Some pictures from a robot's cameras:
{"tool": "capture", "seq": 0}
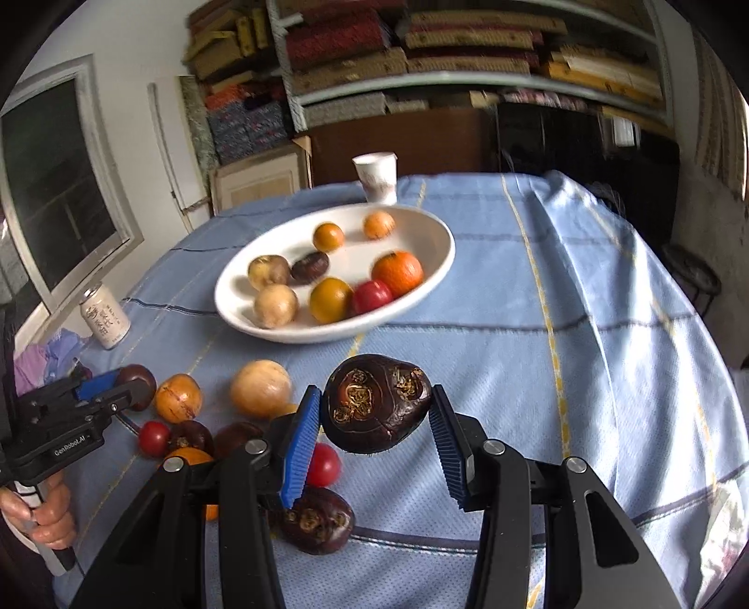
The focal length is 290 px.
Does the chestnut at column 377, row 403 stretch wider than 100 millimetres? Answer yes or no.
no
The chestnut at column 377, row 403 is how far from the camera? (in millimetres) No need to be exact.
about 110 millimetres
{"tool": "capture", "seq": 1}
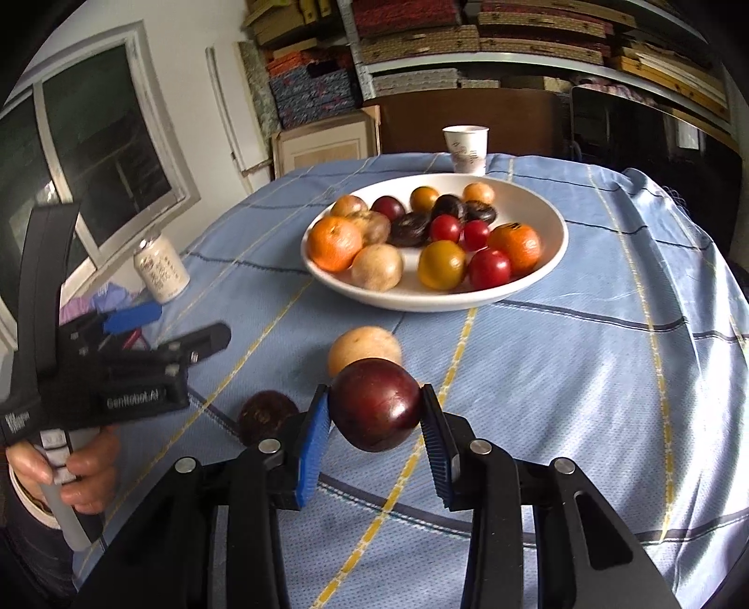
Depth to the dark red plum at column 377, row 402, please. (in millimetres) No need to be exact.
about 106 millimetres
